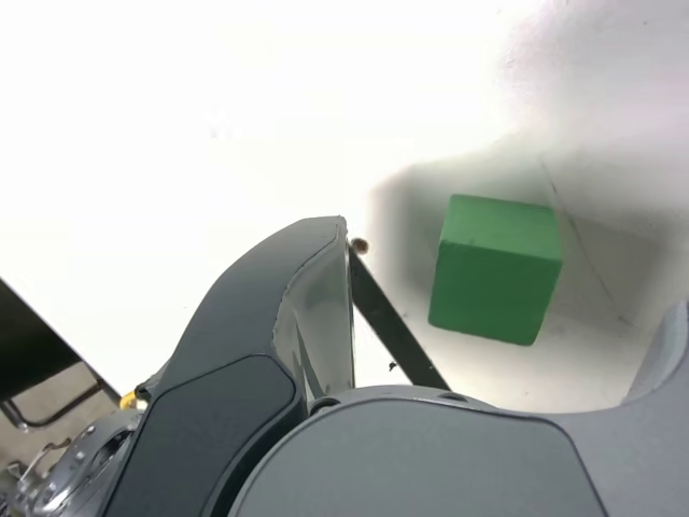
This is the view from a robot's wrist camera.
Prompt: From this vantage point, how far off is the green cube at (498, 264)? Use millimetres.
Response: The depth is 142 mm.

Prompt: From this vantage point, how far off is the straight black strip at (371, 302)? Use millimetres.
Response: The depth is 222 mm.

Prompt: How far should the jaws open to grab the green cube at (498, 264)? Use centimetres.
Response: About 3.9 cm across.

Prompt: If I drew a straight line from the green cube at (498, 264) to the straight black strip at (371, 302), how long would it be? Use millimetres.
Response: Estimated: 91 mm.

